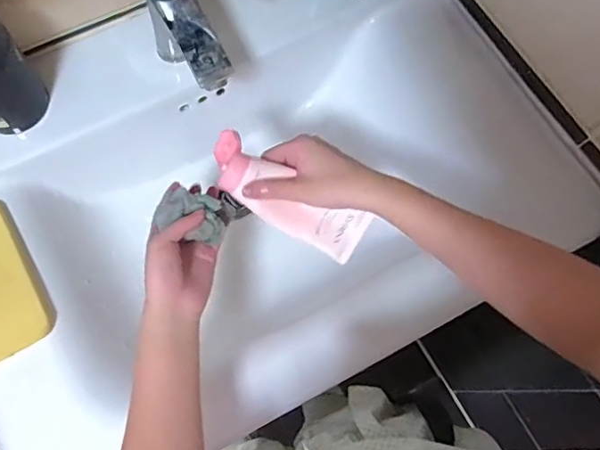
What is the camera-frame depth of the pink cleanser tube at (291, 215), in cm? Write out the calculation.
Edge pixels: (214, 153), (359, 241)
Actual size parallel to the image plane ~ 16.3 cm
Apparent size = sqrt((359 - 214)**2 + (241 - 153)**2) = 170 px
Focal length ~ 520 px
Distance from the camera = focal length * actual size / apparent size = 520 * 16.3 / 170 = 49.9 cm
